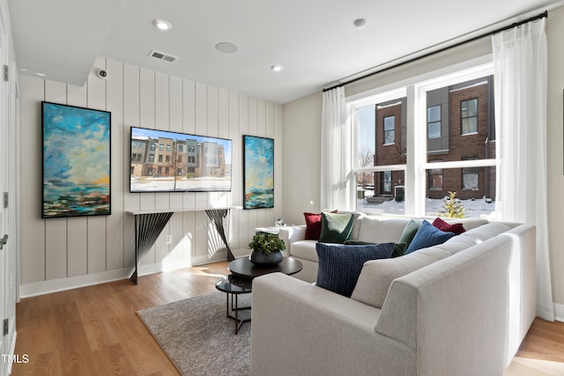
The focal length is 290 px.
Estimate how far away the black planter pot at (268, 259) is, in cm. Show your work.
Edges: (249, 258), (283, 258)
Real size ≈ 28.8 cm
Size in pixels = 283 - 249 = 34 px
Depth = focal length * real size / size in pixels = 290 * 28.8 / 34 = 245.6 cm
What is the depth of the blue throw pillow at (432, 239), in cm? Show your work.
Edges: (405, 250), (454, 235)
Real size ≈ 39.2 cm
Size in pixels = sqrt((454 - 405)^2 + (250 - 235)^2) = 51 px
Depth = focal length * real size / size in pixels = 290 * 39.2 / 51 = 222.9 cm
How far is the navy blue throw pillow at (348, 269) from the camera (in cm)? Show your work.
Edges: (315, 249), (394, 249)
Real size ≈ 38.1 cm
Size in pixels = 394 - 315 = 79 px
Depth = focal length * real size / size in pixels = 290 * 38.1 / 79 = 139.9 cm
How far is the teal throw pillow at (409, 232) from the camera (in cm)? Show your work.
Edges: (419, 220), (405, 246)
Real size ≈ 27.9 cm
Size in pixels = sqrt((419 - 405)^2 + (246 - 220)^2) = 30 px
Depth = focal length * real size / size in pixels = 290 * 27.9 / 30 = 269.7 cm
